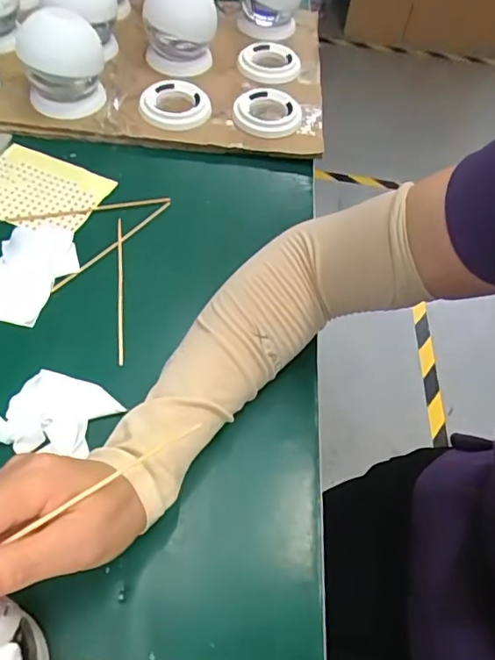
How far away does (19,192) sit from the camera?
47.7 centimetres

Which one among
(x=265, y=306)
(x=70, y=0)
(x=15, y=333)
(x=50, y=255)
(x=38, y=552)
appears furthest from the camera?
(x=70, y=0)

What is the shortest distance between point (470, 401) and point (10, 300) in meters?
1.162

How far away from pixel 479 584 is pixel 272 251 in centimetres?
27.4

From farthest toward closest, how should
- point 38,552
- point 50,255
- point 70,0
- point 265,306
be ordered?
point 70,0, point 50,255, point 265,306, point 38,552

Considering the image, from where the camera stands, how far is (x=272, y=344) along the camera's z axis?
0.349 meters

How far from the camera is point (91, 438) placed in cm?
35.8

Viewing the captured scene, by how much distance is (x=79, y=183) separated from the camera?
0.491 metres

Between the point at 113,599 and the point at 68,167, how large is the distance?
38.0cm

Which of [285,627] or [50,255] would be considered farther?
[50,255]

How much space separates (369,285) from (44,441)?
0.237 metres

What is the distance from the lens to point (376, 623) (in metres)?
0.451

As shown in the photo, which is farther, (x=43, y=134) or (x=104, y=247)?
(x=43, y=134)

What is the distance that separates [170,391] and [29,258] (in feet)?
0.650

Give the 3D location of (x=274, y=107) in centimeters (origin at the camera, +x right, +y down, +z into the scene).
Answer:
(2.9, -24.1, 57.0)

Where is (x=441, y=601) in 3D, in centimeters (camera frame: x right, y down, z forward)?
(14.4, 20.2, 39.0)

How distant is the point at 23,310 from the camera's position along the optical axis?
0.399 m

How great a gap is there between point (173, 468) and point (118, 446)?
0.112 ft

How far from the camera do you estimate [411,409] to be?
1245 millimetres

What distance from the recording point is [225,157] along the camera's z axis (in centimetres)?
53.9

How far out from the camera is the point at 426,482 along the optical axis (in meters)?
0.485

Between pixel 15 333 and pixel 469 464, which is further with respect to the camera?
pixel 469 464

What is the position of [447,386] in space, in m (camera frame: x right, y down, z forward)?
(0.488, 0.138, 1.285)
